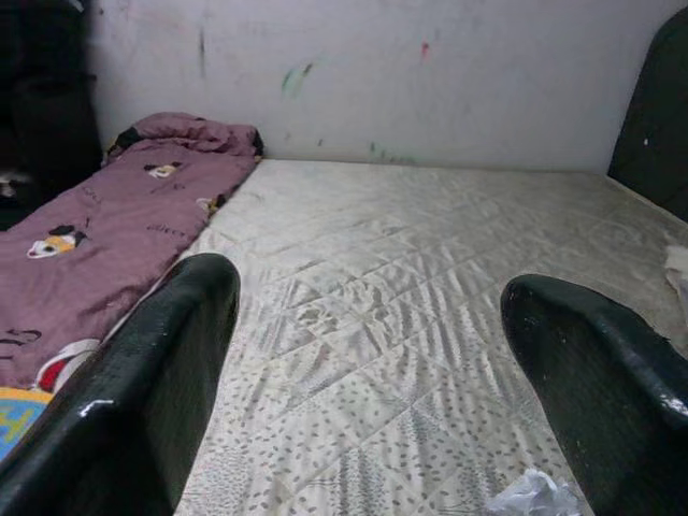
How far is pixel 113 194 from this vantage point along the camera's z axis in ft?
3.718

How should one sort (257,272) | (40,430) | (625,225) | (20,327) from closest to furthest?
1. (40,430)
2. (20,327)
3. (257,272)
4. (625,225)

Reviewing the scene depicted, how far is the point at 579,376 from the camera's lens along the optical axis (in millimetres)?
74

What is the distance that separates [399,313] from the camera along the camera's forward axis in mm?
774

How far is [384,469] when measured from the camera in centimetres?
50.6

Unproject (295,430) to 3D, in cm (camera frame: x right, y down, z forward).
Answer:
(-6.5, 21.8, 55.1)

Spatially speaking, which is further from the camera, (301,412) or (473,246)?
(473,246)

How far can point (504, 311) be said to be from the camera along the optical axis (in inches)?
4.05

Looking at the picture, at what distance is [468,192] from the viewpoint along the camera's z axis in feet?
4.319

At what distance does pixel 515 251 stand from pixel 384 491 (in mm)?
681

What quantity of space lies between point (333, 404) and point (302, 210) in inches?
25.72

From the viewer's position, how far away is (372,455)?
1.714 ft

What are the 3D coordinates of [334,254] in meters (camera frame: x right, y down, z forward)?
(-0.025, -0.007, 0.950)

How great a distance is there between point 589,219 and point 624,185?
37.8cm

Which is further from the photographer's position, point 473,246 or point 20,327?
point 473,246

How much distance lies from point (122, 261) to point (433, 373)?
2.042 feet

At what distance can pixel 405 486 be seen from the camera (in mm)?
488

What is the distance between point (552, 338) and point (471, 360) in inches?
24.63

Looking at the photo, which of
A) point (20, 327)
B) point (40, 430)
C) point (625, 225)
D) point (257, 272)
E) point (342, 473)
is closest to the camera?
point (40, 430)

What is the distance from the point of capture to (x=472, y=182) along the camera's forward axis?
1.406 metres

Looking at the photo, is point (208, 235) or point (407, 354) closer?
point (407, 354)

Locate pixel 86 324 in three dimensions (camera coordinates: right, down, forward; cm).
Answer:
(-40.5, 10.3, 68.1)

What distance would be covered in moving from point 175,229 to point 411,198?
642 mm
